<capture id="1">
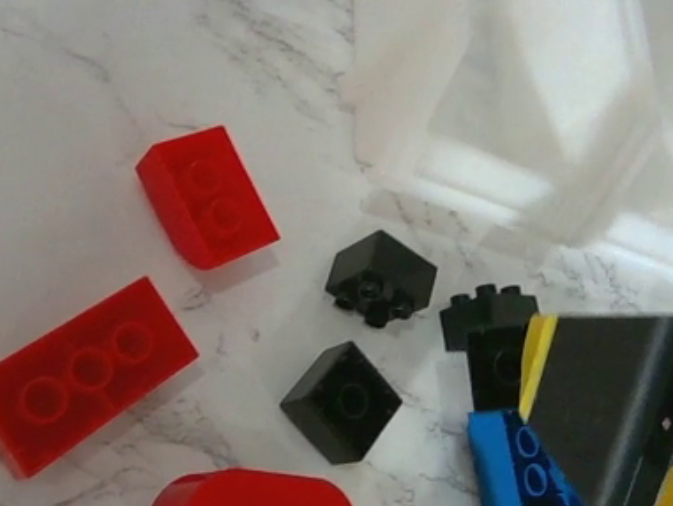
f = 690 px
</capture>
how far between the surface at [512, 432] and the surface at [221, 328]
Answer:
around 134 mm
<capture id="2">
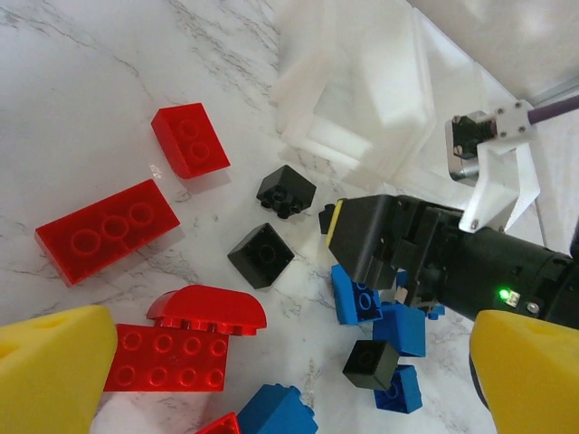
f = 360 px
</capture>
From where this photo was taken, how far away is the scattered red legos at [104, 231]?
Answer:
around 184 mm
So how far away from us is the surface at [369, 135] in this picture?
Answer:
around 353 mm
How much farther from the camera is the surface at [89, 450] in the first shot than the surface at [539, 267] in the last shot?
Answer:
37 mm
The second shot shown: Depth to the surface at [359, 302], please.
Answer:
around 280 mm
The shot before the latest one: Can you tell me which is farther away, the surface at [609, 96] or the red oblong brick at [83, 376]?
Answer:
the surface at [609, 96]
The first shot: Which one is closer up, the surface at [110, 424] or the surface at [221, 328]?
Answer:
the surface at [110, 424]
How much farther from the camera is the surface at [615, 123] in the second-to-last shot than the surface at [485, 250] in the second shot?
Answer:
133 mm
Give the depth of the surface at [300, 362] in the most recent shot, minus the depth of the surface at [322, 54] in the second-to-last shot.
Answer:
-75 mm
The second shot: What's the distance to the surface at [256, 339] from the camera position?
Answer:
around 243 mm
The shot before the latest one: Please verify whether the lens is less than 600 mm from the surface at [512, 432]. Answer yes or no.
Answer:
yes
